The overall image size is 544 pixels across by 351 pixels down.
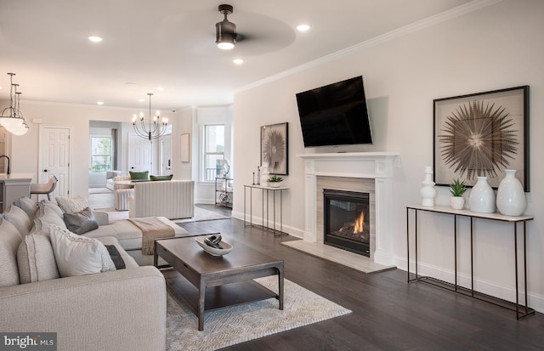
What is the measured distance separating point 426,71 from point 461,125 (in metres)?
0.73

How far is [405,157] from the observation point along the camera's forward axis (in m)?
4.04

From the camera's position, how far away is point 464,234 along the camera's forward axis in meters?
3.49

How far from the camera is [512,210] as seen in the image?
2.92m

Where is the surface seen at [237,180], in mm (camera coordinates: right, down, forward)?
(-717, 106, 7582)

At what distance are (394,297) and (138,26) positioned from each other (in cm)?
380

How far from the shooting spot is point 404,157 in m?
4.05

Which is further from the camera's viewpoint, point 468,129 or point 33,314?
point 468,129

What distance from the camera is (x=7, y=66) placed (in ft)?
18.8

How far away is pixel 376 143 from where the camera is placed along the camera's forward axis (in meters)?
4.43

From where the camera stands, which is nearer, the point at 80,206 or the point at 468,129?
the point at 468,129

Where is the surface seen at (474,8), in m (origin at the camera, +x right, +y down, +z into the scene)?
(1.87, -1.54, 3.36)

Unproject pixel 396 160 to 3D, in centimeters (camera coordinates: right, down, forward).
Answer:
(141, -17, 412)

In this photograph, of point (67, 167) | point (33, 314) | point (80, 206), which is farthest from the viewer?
point (67, 167)

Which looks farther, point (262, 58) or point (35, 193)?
point (35, 193)

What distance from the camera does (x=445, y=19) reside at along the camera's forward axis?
3.62 meters

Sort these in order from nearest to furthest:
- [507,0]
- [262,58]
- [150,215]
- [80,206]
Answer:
[507,0], [80,206], [262,58], [150,215]

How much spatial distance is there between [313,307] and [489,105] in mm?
2359

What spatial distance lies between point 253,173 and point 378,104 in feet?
10.4

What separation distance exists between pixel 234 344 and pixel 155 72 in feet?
16.2

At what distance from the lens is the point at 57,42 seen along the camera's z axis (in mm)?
4516

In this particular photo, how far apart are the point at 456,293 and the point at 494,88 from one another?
6.17ft

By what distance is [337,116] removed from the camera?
4.69 metres
